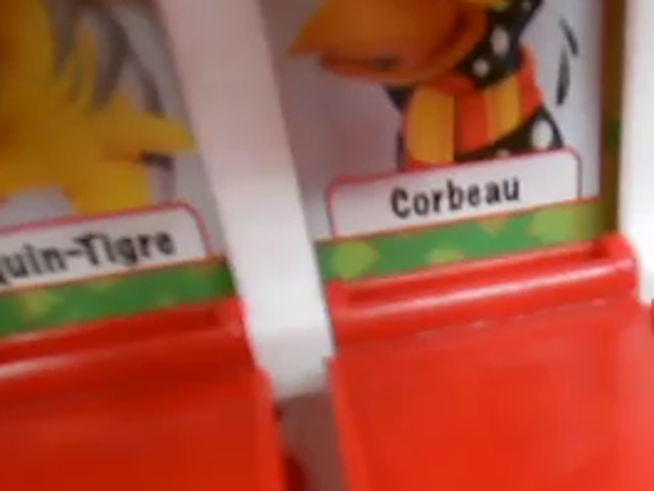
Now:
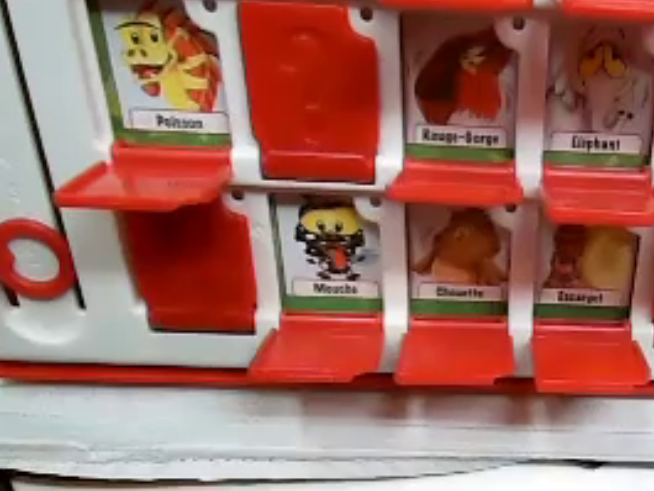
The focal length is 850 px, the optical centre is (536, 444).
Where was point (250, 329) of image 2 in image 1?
out of view
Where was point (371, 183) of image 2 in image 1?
out of view
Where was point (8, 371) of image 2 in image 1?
out of view
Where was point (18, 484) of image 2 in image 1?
out of view
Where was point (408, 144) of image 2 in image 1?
out of view
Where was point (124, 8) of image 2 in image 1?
out of view
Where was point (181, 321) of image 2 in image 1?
out of view
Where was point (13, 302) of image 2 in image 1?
out of view
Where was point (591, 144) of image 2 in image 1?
out of view
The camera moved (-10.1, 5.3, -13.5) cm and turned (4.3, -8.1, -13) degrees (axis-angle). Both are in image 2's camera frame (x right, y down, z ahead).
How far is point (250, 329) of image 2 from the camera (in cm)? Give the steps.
In image 1: out of view, so can't triangulate
Depth ≈ 21.9 cm
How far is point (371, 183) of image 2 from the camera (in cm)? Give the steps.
In image 1: out of view, so can't triangulate
Depth ≈ 19.9 cm
